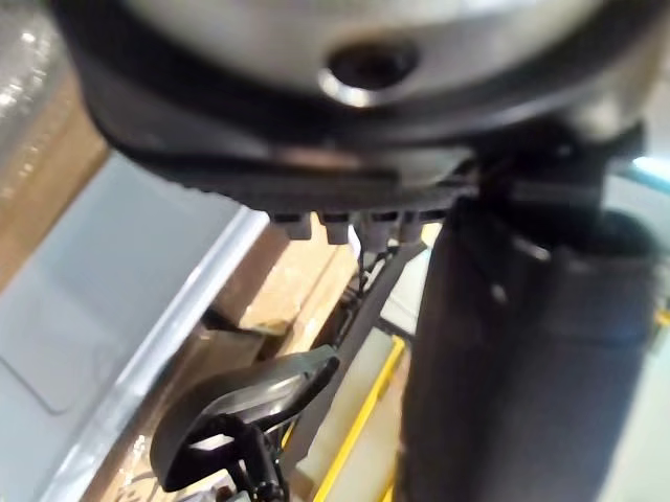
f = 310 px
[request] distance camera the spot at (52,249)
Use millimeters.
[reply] The camera is 448 mm from the spot at (52,249).
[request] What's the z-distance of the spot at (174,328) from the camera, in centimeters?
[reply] 33.9 cm or so.
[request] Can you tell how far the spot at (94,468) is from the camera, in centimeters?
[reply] 33.3 cm or so.
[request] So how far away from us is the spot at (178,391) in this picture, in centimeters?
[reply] I'd say 37.9 cm.
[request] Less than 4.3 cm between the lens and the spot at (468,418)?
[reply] Nope.
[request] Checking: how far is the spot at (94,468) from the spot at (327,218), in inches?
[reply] Around 16.6 in, point to point.
